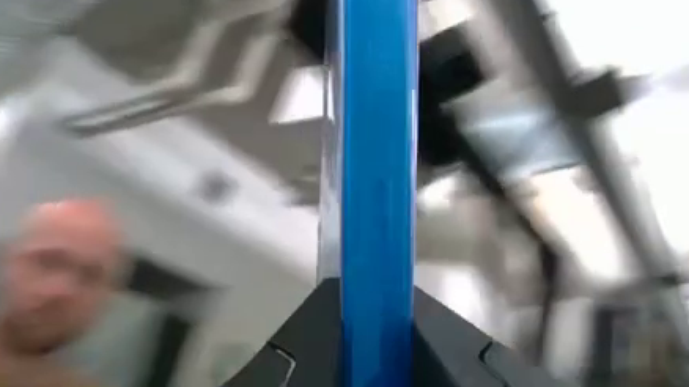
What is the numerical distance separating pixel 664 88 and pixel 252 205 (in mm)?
2187

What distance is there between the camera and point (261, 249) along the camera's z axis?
2.943 metres

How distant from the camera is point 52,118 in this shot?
8.502ft

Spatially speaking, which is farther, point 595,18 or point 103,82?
point 103,82

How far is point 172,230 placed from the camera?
2.755 m

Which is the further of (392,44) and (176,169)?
(176,169)

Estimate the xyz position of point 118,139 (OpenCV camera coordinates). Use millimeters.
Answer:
(-1213, -291, 2718)

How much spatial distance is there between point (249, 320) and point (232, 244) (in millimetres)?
434

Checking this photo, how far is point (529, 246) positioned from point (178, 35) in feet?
6.941

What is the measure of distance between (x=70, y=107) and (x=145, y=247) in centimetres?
82.5

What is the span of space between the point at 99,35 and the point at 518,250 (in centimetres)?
236.2

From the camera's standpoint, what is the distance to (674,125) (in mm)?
2577

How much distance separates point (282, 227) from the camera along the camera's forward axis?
9.916 feet

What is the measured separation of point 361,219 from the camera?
0.082m

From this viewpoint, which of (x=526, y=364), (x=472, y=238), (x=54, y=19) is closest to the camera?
(x=526, y=364)

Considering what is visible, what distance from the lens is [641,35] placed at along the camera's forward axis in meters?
2.392

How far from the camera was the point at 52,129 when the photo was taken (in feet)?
8.487

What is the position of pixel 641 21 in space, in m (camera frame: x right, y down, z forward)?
(1.327, -0.769, 2.362)

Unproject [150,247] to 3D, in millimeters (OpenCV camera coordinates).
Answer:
(-1035, 289, 2678)

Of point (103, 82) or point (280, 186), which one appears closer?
point (103, 82)

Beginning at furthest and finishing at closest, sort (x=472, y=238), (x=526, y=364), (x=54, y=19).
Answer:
(x=54, y=19) → (x=472, y=238) → (x=526, y=364)

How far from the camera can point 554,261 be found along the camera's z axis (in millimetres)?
2402

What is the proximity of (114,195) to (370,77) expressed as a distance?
285.9 centimetres
